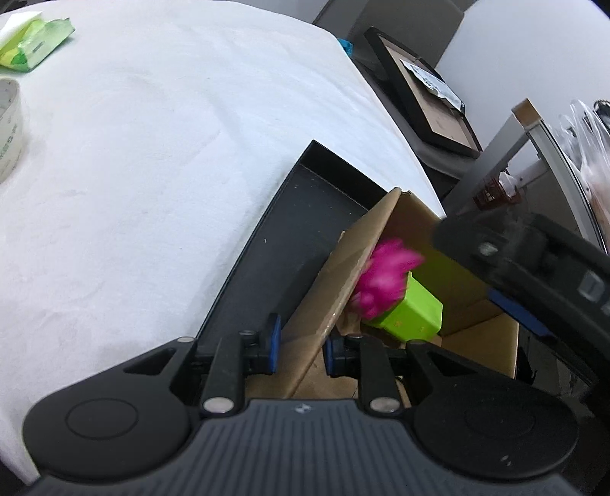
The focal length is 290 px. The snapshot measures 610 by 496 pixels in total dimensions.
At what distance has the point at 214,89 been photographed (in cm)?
27.7

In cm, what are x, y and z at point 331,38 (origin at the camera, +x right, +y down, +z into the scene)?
(7.1, -50.5, 52.0)

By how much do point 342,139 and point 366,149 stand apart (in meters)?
0.040

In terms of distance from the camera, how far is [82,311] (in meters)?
0.140

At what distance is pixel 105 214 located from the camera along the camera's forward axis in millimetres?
170

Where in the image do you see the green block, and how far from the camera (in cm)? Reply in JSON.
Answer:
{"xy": [413, 309], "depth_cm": 18.7}

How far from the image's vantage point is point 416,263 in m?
0.183

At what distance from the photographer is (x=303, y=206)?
269mm

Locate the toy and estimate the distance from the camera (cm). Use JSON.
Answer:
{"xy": [385, 280], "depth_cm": 17.7}

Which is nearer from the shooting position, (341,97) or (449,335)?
(449,335)

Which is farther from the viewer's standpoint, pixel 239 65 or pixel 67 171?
pixel 239 65

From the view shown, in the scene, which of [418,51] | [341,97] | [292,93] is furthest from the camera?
[418,51]

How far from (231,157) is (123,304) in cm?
16.2

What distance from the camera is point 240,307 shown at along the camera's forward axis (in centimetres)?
20.1

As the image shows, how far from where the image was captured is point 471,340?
7.87 inches

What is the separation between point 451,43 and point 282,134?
3.108ft

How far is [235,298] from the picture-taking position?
202 mm

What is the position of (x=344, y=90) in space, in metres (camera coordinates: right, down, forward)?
(0.072, -0.277, 0.420)

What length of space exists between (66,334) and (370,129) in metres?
0.445
